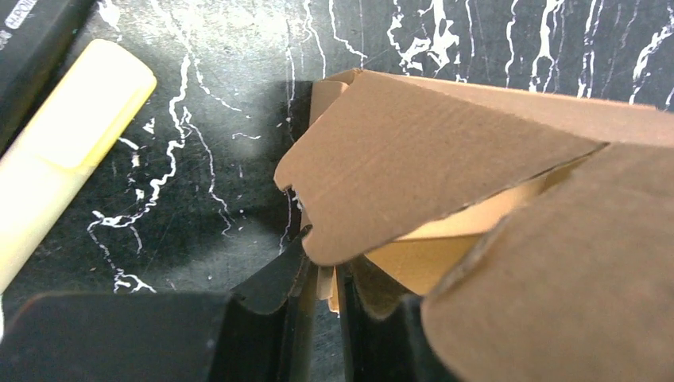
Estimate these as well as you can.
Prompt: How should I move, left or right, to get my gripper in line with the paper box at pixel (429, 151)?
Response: Right, that's it.

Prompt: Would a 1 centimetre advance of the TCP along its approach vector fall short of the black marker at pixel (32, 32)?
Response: Yep

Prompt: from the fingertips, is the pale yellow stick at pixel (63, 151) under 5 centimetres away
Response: Nope

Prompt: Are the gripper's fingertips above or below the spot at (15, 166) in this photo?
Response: In the photo, the gripper's fingertips are below the spot at (15, 166).

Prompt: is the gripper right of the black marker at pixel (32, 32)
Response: Yep

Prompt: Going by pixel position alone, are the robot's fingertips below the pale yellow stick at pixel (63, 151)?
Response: Yep.

